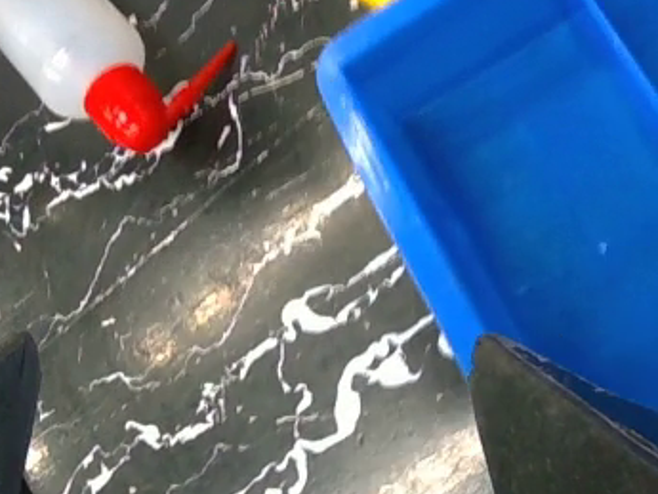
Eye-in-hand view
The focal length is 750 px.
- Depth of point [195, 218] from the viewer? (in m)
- 0.373 m
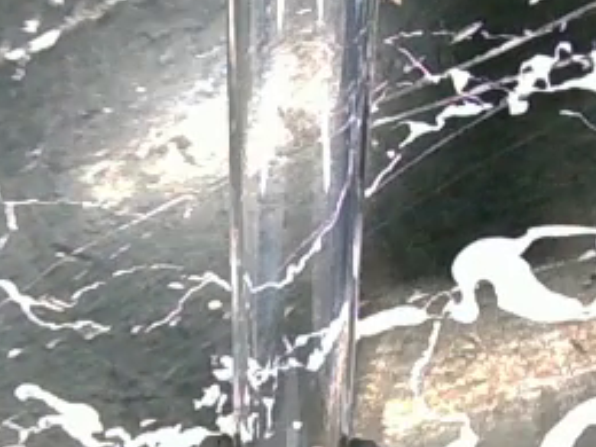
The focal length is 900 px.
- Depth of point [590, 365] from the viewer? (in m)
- 0.173 m
